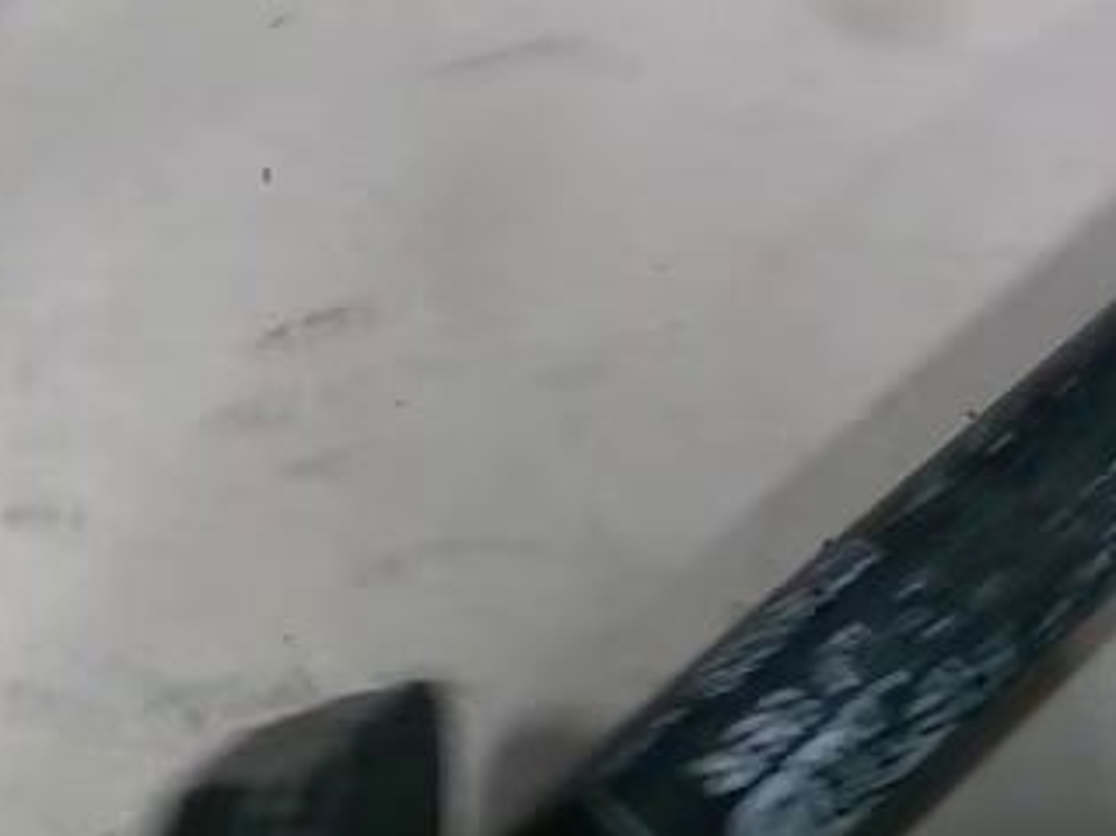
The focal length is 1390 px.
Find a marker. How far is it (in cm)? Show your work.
Position in the image: (767, 778)
Edges: (914, 472), (1065, 642)
Size in pixels = sqrt((1065 - 914)^2 + (642 - 472)^2) = 227 px
Real size ≈ 1.7 cm
Distance from the camera = focal length * real size / size in pixels = 1390 * 1.7 / 227 = 10.4 cm
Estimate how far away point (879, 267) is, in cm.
12.9
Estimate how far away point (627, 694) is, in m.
0.114
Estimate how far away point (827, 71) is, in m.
0.139
